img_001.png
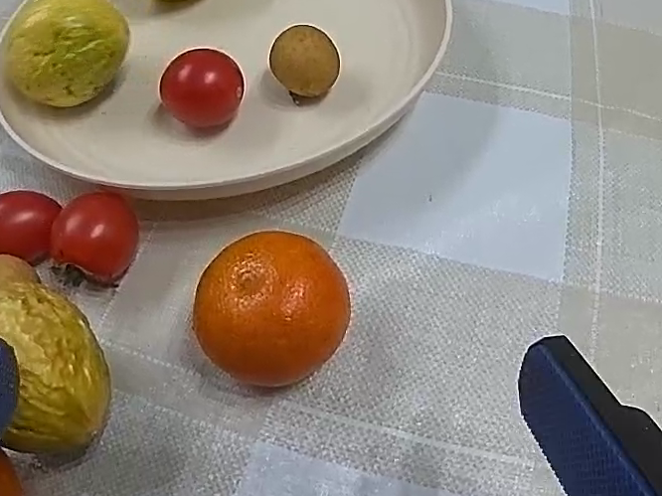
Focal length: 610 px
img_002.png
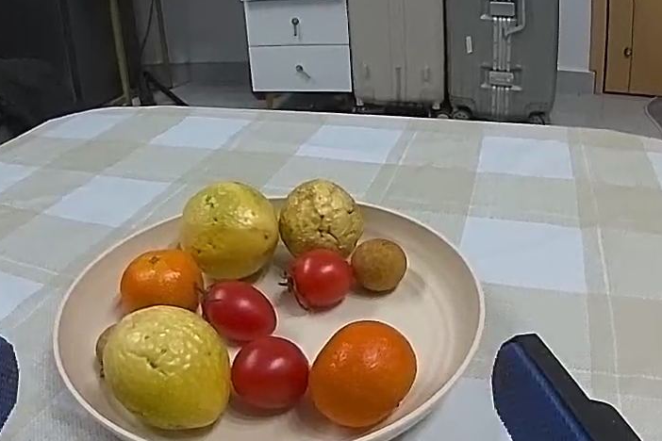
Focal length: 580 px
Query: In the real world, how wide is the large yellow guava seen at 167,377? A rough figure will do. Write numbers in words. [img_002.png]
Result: Five centimetres.
